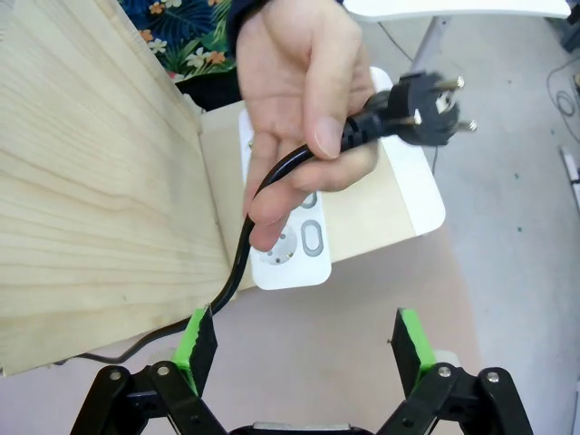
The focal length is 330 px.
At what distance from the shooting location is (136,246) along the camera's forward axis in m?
0.144

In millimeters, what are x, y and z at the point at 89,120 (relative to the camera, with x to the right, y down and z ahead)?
(-90, -47, 122)

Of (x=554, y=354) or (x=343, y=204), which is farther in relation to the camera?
(x=554, y=354)

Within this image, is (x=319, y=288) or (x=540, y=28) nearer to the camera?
(x=319, y=288)

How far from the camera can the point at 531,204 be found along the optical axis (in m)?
1.244

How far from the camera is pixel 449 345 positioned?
347 mm

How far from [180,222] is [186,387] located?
152 mm

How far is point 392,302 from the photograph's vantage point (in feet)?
1.179

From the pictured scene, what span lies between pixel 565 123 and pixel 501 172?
64.5 centimetres

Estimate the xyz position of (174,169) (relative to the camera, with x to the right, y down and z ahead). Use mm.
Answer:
(-86, -41, 232)

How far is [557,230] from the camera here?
121.4 centimetres

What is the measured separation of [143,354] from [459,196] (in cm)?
131.5

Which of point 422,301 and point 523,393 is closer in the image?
point 422,301

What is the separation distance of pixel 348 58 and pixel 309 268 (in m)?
0.180

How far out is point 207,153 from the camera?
351 mm

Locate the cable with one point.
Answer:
(288, 164)

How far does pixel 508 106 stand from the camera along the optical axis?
4.362ft

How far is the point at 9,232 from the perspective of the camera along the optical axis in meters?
0.066
